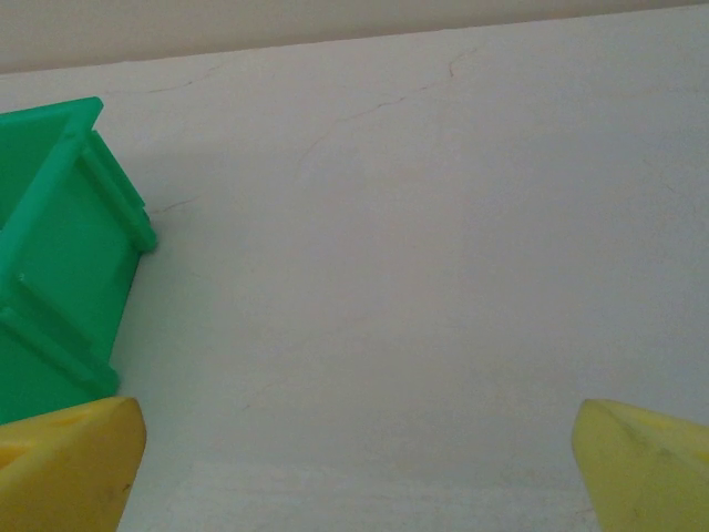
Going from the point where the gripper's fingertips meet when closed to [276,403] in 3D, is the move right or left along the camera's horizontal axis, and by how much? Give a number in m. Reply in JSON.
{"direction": "left", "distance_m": 0.033}

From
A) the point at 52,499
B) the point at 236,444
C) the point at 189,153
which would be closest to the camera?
the point at 52,499

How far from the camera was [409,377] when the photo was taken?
18.3cm

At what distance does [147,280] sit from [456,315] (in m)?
0.168

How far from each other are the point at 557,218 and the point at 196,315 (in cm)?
19.3

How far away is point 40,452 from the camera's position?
0.225 ft

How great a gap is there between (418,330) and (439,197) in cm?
9.0

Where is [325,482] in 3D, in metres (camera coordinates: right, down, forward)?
(-0.010, 0.080, 0.161)

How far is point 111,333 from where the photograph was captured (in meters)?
0.213

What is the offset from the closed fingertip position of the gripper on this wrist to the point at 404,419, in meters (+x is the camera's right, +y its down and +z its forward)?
(0.019, 0.027, 0.078)

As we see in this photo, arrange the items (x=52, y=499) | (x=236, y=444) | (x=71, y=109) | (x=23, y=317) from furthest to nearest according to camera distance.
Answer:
(x=71, y=109), (x=236, y=444), (x=23, y=317), (x=52, y=499)

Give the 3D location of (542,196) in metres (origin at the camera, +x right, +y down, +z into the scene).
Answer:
(0.105, -0.038, 0.239)

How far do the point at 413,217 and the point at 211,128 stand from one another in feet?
0.627

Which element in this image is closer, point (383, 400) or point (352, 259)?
point (383, 400)

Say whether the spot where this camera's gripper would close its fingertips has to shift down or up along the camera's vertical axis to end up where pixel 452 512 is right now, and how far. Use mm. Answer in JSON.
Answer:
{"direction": "down", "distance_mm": 51}

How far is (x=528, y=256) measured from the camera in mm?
214

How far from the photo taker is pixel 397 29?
0.403m

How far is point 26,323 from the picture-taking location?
0.151m

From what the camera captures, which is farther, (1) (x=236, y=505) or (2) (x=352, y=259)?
(2) (x=352, y=259)

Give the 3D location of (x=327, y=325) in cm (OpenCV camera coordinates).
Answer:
(-1.2, 2.8, 20.6)

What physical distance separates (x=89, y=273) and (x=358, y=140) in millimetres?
184

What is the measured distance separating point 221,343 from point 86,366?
0.056m

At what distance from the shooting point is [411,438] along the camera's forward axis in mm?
166

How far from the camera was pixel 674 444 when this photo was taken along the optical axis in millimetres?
71

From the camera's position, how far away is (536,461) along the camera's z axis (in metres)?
0.155

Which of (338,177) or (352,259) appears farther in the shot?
(338,177)

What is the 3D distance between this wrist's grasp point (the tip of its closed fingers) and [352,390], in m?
0.091
